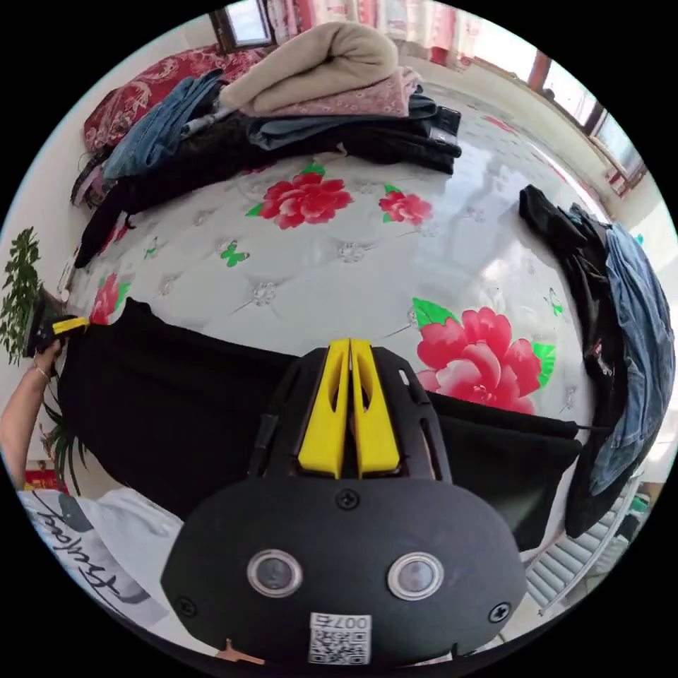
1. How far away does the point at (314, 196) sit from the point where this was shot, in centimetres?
~23.7 cm
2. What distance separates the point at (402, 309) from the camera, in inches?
~7.8 in
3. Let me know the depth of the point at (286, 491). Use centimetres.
~4.6 cm
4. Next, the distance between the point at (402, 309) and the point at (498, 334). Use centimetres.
~12.1 cm
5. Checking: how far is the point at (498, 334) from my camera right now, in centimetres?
~18.8 cm
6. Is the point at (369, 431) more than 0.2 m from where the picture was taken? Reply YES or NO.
NO
